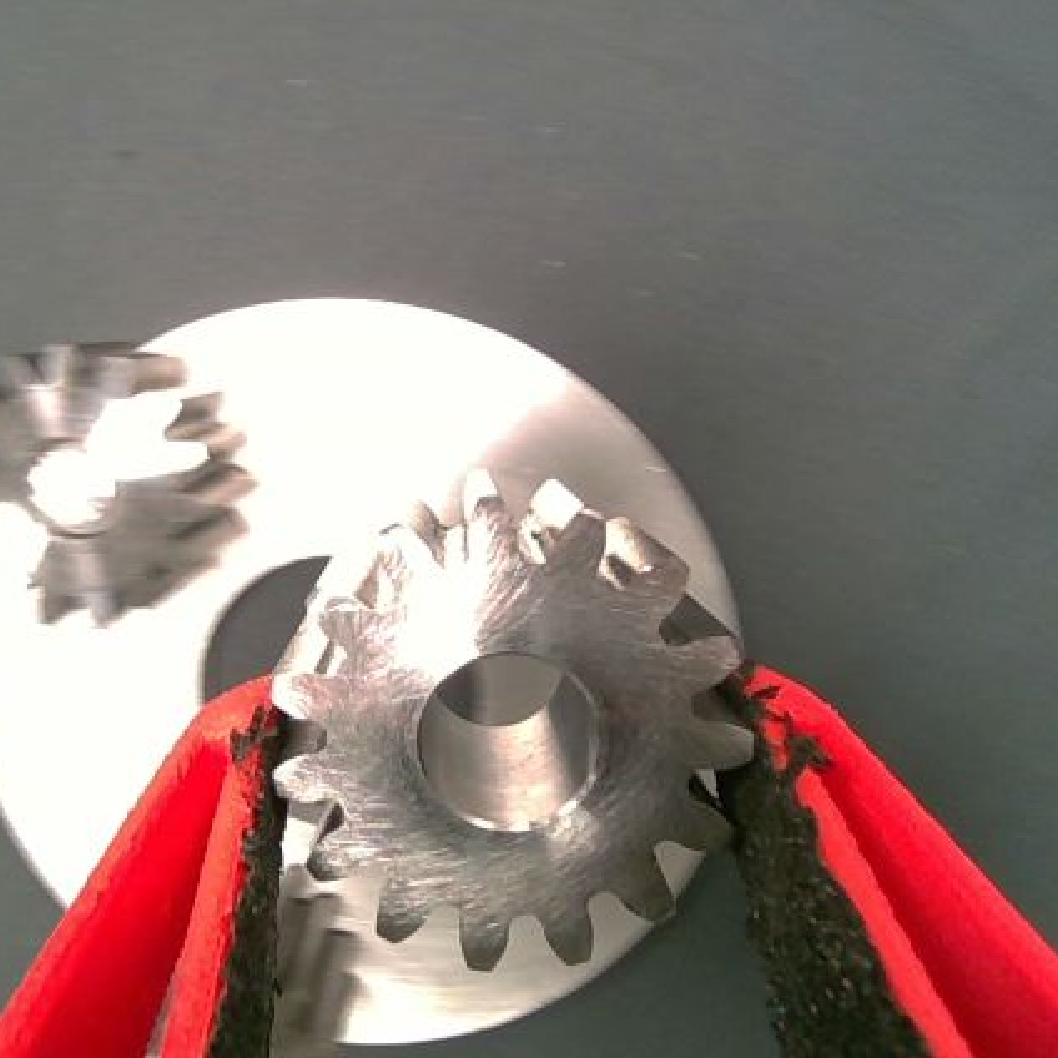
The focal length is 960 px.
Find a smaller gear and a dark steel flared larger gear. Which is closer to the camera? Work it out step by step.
Smaller gear: pixel (83, 445), depth ≈ 13.9 cm
Dark steel flared larger gear: pixel (452, 772), depth ≈ 8.5 cm
Compare the depths: 8.5 < 13.9
Closer: dark steel flared larger gear
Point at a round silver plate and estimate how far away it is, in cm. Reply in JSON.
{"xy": [365, 402], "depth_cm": 16.1}
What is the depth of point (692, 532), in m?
0.161
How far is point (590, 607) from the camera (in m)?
0.081
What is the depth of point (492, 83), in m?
0.162
